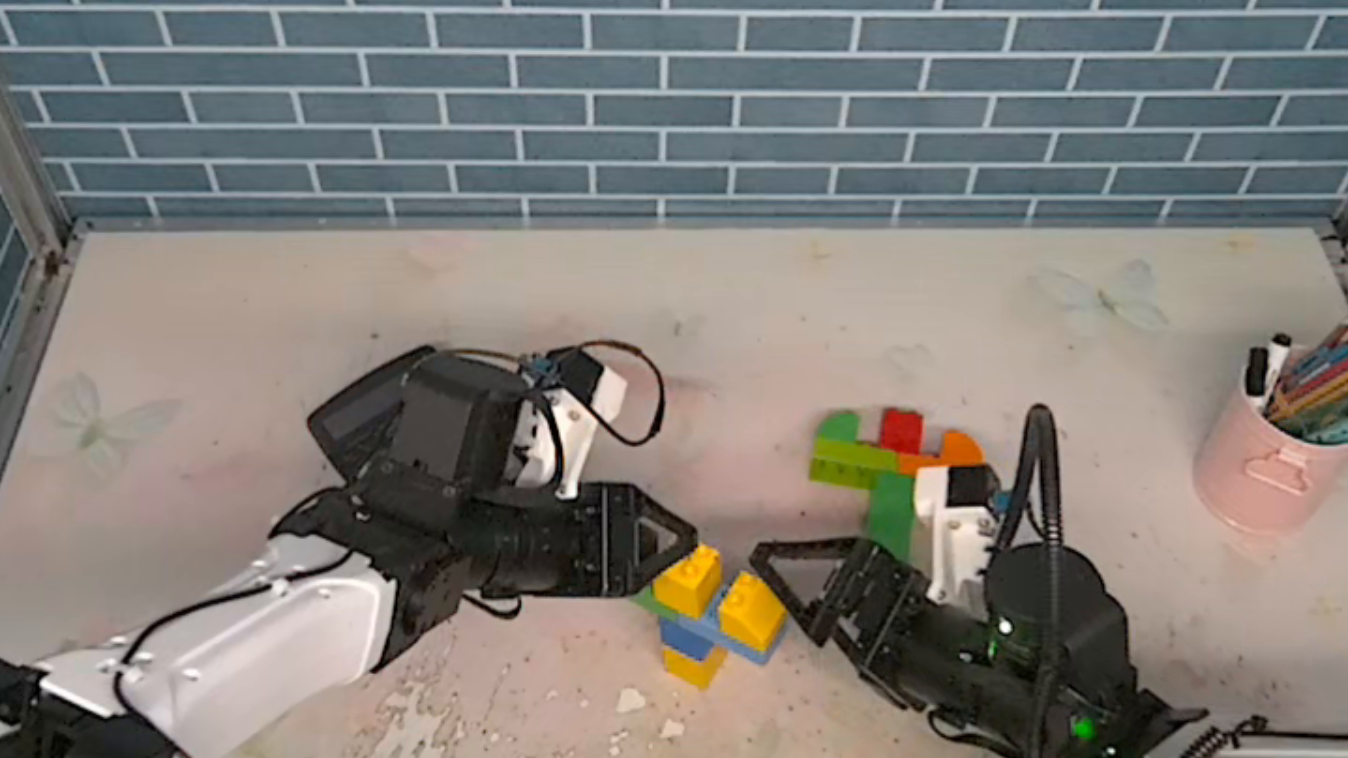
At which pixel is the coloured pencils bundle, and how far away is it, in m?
(1335, 391), 0.966 m
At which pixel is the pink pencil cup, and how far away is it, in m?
(1266, 477), 0.983 m
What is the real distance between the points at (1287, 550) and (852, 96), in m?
0.49
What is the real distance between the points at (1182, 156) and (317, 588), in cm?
91.3
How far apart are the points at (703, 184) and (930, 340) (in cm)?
25.0
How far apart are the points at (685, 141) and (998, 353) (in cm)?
32.3
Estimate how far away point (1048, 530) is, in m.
0.66
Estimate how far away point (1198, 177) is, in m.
1.24
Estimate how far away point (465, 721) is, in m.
0.94
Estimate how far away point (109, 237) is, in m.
1.24
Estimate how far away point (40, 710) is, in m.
0.49
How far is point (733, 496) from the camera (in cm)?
105.8
